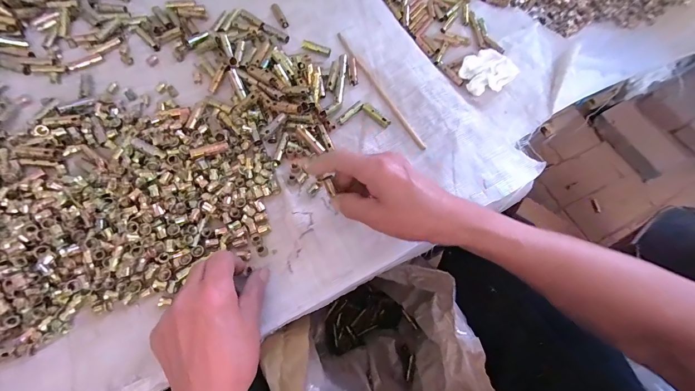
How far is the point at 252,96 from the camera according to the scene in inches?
15.49

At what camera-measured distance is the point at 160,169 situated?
1.151ft

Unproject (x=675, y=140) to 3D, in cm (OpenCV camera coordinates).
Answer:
(100.9, -16.9, 99.8)

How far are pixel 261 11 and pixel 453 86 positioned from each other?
298 millimetres

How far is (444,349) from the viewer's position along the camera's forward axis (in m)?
0.380

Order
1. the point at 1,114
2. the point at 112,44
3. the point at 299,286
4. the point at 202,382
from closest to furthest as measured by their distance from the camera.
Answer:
the point at 202,382
the point at 299,286
the point at 1,114
the point at 112,44

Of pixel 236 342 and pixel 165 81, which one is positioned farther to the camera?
pixel 165 81

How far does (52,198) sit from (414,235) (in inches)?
14.57

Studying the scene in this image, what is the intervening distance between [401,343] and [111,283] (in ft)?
1.462

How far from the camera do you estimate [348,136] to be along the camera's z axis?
408 mm

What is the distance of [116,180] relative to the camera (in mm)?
344

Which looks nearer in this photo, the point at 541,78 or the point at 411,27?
the point at 541,78

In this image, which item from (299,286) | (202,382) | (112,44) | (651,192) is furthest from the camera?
(651,192)

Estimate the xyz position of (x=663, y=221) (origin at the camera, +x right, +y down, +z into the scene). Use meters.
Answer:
(0.690, 0.058, 0.708)

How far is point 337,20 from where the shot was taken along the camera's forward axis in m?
0.481

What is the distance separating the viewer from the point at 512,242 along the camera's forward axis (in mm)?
264

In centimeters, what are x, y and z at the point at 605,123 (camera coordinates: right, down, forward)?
(78.2, -21.7, 98.5)

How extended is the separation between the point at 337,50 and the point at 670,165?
3.663 feet

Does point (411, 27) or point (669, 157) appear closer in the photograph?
point (411, 27)

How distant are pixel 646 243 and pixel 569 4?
59.7 centimetres

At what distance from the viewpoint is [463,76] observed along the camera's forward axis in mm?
447

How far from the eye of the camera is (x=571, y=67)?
1.415ft

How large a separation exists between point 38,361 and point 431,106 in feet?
1.573
